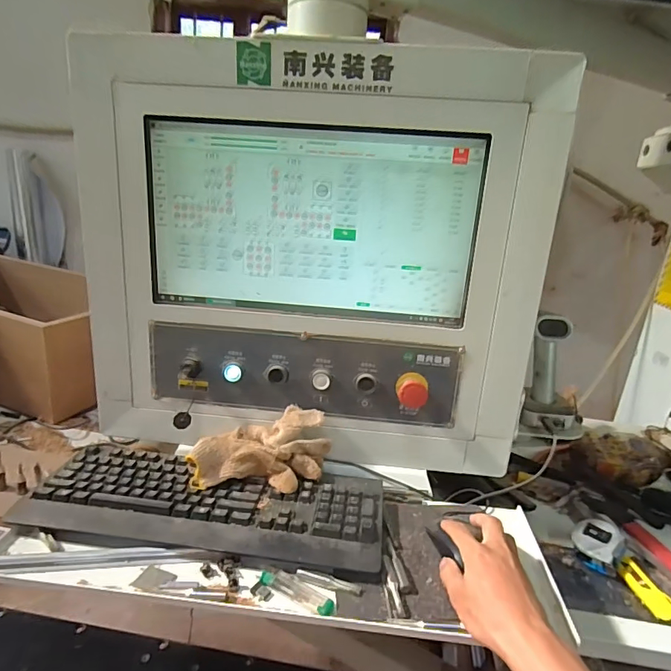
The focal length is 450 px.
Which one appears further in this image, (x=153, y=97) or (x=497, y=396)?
(x=497, y=396)

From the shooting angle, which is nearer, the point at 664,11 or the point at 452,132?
the point at 452,132

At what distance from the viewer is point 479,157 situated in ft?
1.84

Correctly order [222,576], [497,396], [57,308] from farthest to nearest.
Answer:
[57,308]
[497,396]
[222,576]

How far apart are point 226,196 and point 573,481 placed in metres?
0.79

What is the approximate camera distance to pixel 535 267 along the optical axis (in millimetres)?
582

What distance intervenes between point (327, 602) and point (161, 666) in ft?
1.06

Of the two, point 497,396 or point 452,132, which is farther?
point 497,396

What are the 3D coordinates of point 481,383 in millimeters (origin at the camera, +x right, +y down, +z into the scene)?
(206, 68, 638)

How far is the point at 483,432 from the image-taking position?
65.9 centimetres

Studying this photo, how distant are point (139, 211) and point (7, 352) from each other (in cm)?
49.3

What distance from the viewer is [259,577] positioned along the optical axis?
1.662ft

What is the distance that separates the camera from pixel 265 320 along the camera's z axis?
0.65 m

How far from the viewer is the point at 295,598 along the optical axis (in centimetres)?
48.4

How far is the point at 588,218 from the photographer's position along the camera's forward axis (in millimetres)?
2350

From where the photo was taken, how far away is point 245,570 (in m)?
0.51

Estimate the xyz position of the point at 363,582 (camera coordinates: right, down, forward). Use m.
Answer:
(0.031, 0.276, 0.508)

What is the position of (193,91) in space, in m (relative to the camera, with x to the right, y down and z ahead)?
(-0.176, -0.303, 0.563)

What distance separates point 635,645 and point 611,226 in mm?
2234

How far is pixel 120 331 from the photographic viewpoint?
65.7 cm

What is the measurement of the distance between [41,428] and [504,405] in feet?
2.75

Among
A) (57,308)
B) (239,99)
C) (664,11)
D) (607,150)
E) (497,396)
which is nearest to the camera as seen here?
(239,99)

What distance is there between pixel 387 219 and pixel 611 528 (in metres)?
0.57
